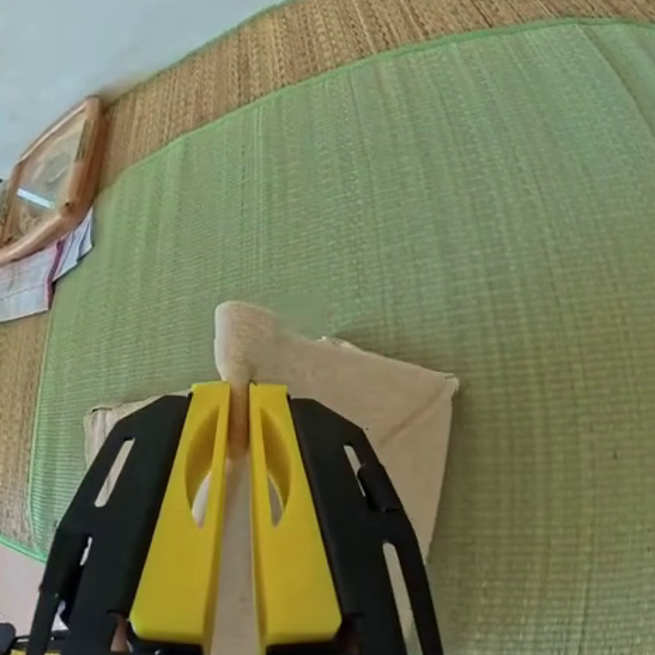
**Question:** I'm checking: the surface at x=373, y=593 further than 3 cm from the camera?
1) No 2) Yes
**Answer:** 2

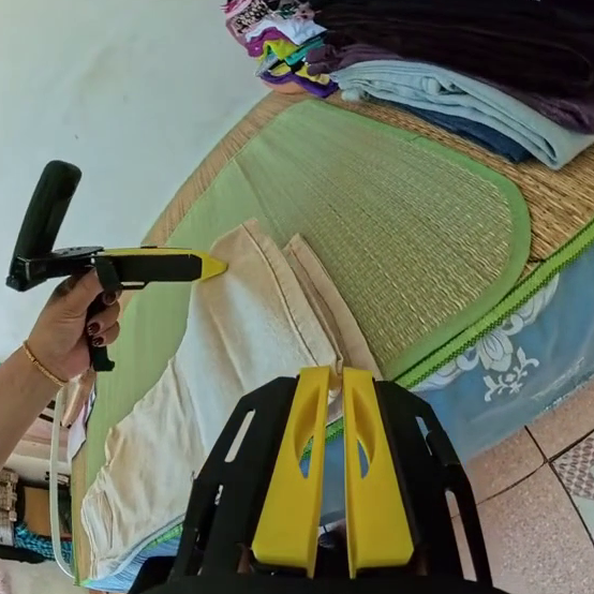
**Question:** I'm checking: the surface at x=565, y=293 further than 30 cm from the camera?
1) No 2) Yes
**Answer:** 1

